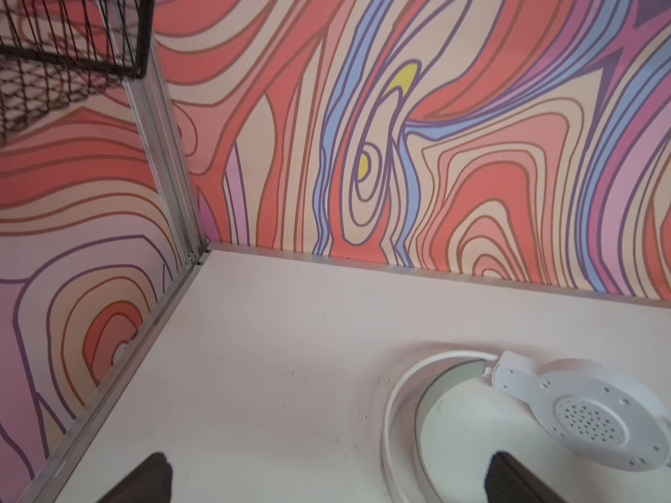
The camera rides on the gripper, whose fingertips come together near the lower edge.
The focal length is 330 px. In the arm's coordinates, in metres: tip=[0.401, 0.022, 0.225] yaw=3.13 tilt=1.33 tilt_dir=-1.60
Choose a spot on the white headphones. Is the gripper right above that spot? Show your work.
White headphones: at (587, 420)
Spot straight below the gripper: below the picture
Gap right in the picture ~ 0.235 m
Gap up in the picture ~ 0.103 m
Picture right, in the arm's axes = (cos(yaw), sin(yaw)) = (cos(3.13), sin(3.13)) = (-1.000, 0.012)
Picture up, in the arm's axes = (-sin(yaw), cos(yaw)) = (-0.012, -1.000)
Move = gap right * picture right + gap up * picture up = 0.235 * (-1.000, 0.012) + 0.103 * (-0.012, -1.000) = (-0.236, -0.100) m
Target = tip + move = (0.401, 0.022) + (-0.236, -0.100) = (0.165, -0.078) m
Distance to move = sqrt((-0.236)**2 + (-0.100)**2) = 0.256 m
Lined up (within 0.02 m)? 0.256 >= 0.02, so no
